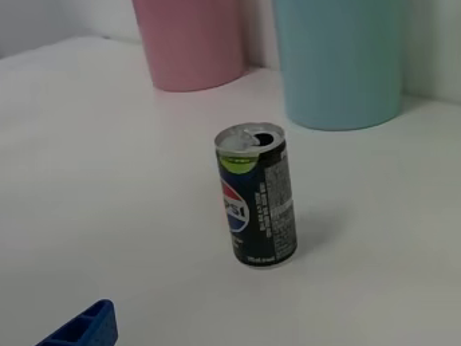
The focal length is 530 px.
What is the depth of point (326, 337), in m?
0.349
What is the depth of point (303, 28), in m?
0.587
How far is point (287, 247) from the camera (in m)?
0.416
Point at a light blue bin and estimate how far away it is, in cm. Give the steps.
Position in the image: (337, 6)
Edges: (277, 30), (401, 20)
Apparent span = √((401 - 277)² + (30 - 20)²) = 124 px
Real span ≈ 14.4 cm
Depth = focal length × real span / apparent span = 530 × 14.4 / 124 = 61.5 cm
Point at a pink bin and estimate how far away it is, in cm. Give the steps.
Position in the image: (185, 3)
Edges: (136, 14), (237, 1)
Apparent span = √((237 - 136)² + (14 - 1)²) = 102 px
Real span ≈ 15.0 cm
Depth = focal length × real span / apparent span = 530 × 15.0 / 102 = 77.9 cm
